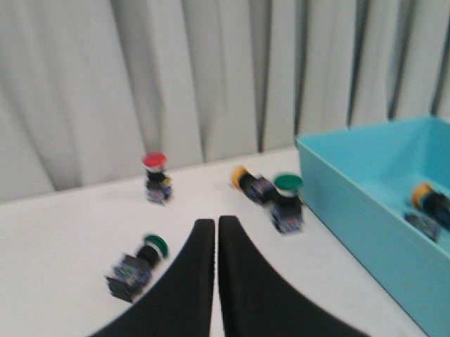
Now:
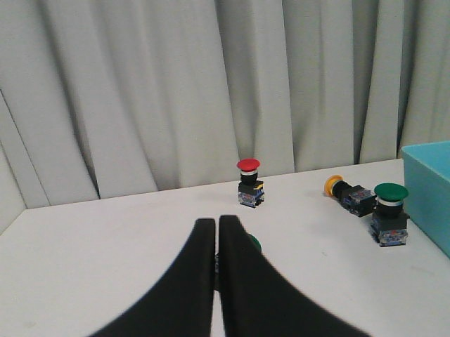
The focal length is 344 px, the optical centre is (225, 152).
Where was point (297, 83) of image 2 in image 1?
[201, 75]
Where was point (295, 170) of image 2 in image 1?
[204, 161]
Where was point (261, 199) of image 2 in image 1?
[168, 193]
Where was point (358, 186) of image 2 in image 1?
[261, 177]
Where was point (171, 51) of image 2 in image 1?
[59, 39]
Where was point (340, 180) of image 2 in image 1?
[244, 171]
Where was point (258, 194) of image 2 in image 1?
[164, 189]
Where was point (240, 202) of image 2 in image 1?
[148, 199]
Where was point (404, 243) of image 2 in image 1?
[302, 230]
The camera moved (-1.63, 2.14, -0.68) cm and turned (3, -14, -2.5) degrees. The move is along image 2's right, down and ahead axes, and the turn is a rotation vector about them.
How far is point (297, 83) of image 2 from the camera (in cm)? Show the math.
Same point in image 1: (201, 75)
Lens distortion: small
Corrected for the turn = (201, 75) rotated by (-3, 14, 2.5) degrees = (289, 94)
Shift in y = 94 - 83 = 11 px
Pixels from centre = 94 - 152 = -58 px
Depth = (focal length * move down - pixels from centre * move ahead) / shift = (344 * 2.14 - (-58) * (-0.68)) / 11 = (736.16 - 39.44) / 11 = 696.72 / 11 = 63.3 cm
